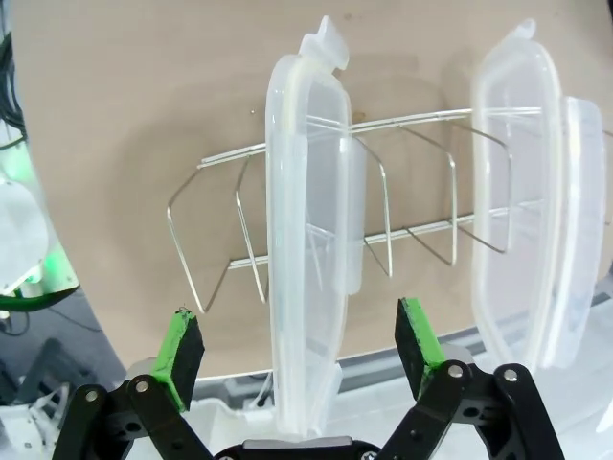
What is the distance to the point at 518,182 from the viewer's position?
274 millimetres

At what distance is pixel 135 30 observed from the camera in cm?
22.5

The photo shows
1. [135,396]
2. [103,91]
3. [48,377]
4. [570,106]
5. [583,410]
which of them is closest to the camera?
[135,396]

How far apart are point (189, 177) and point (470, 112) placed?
238mm

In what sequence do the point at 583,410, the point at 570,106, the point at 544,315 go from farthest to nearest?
the point at 583,410
the point at 544,315
the point at 570,106

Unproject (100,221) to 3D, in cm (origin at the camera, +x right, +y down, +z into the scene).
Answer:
(-19.1, -1.3, 27.6)

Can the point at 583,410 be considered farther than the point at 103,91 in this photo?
Yes

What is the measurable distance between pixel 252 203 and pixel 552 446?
10.04 inches

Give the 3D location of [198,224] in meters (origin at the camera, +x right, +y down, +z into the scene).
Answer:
(-0.094, -0.009, 0.281)

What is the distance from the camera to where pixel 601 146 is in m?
0.110

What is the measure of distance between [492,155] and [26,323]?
2196 millimetres

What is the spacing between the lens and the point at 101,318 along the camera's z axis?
31.1cm

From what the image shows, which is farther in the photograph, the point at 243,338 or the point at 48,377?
the point at 48,377

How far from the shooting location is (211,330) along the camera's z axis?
1.041 feet

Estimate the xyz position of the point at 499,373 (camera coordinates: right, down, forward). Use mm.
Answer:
(56, 41, 87)

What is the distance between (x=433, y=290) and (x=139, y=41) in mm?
339

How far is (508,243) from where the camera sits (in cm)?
29.4

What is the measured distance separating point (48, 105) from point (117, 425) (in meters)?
0.297

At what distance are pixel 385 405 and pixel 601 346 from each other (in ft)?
4.248

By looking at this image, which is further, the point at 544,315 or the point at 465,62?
the point at 465,62

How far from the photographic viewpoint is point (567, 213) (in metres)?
0.128

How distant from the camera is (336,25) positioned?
9.16 inches

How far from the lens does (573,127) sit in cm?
11.6
